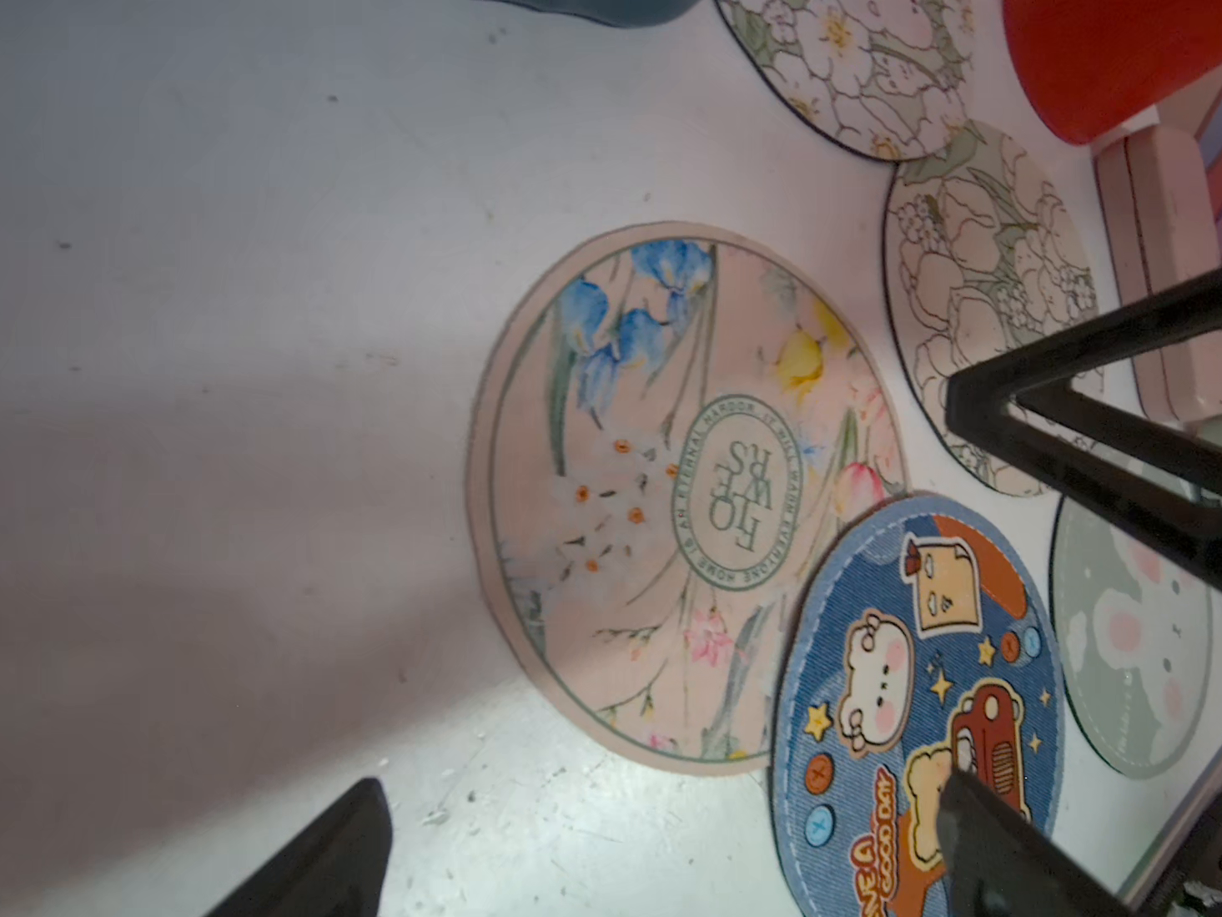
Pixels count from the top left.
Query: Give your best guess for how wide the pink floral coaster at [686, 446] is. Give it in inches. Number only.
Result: 5.2
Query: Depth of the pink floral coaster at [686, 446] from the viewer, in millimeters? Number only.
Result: 191
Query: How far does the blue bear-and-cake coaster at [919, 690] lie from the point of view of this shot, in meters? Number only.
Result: 0.231
